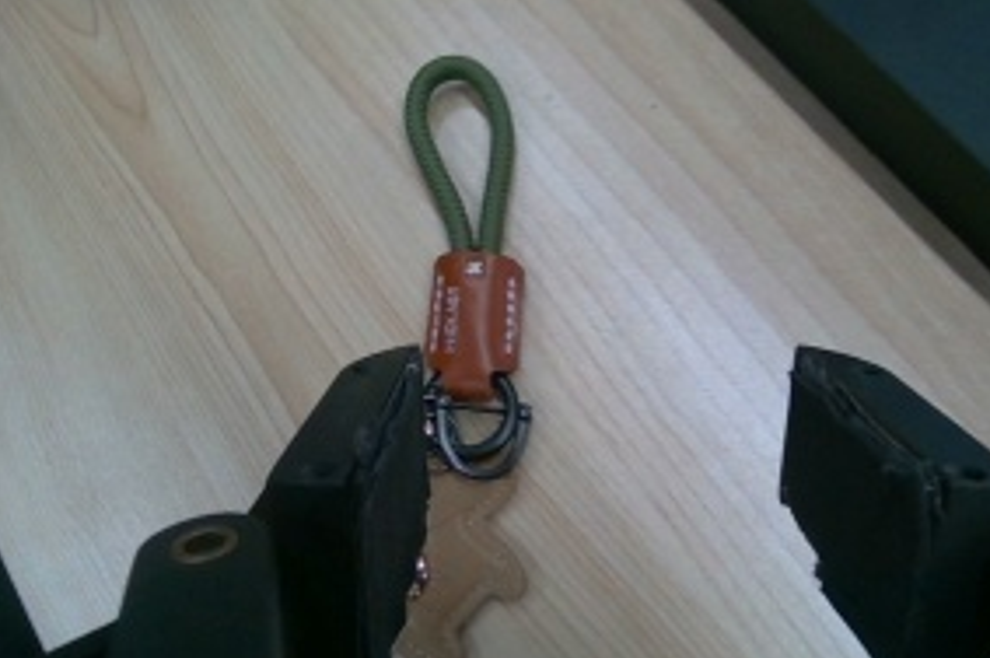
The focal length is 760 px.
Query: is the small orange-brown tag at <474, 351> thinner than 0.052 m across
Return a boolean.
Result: True
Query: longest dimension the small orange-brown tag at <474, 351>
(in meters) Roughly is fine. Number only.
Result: 0.04
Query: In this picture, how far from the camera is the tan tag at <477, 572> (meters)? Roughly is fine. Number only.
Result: 0.19
